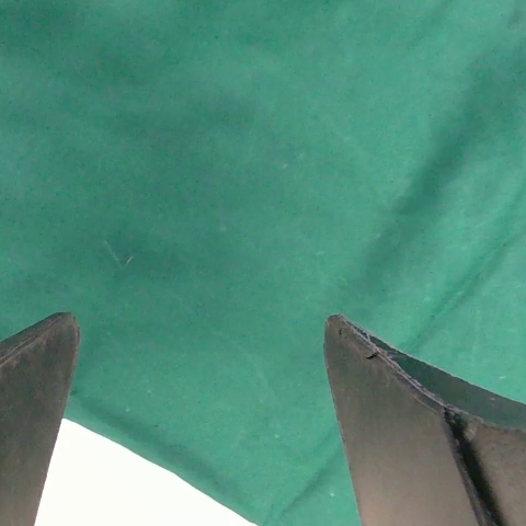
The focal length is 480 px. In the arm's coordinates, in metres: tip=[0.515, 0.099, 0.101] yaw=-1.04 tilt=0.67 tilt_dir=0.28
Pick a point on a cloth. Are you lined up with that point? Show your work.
Cloth: pixel (203, 172)
Spot straight below the gripper: (172, 262)
Error right in the image ≈ 0.015 m
Error up in the image ≈ 0.043 m
Image right, in the arm's axes = (cos(yaw), sin(yaw)) = (cos(-1.04), sin(-1.04)) = (0.506, -0.862)
Image up, in the arm's axes = (-sin(yaw), cos(yaw)) = (0.862, 0.506)
Move = error right × image right + error up × image up = 0.015 × (0.506, -0.862) + 0.043 × (0.862, 0.506) = (0.045, 0.009) m
Goal = tip + move = (0.515, 0.099) + (0.045, 0.009) = (0.560, 0.108) m
Length of the move = √(0.045² + 0.009²) = 0.046 m
Lined up (within 0.02 m)? 0.046 ≥ 0.02, so no
